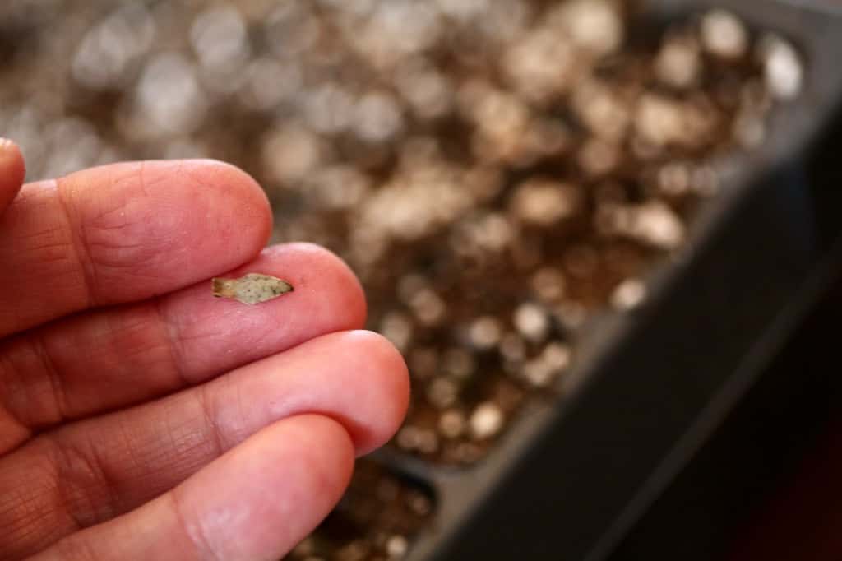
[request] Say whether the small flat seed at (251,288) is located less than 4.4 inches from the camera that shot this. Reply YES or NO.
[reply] NO
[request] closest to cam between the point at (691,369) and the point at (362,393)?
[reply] the point at (362,393)
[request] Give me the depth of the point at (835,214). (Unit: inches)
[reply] 9.8 inches
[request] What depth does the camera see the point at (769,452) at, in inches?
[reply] 9.3 inches
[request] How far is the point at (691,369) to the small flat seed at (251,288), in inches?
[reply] 3.0 inches
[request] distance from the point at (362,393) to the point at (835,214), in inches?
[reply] 4.1 inches
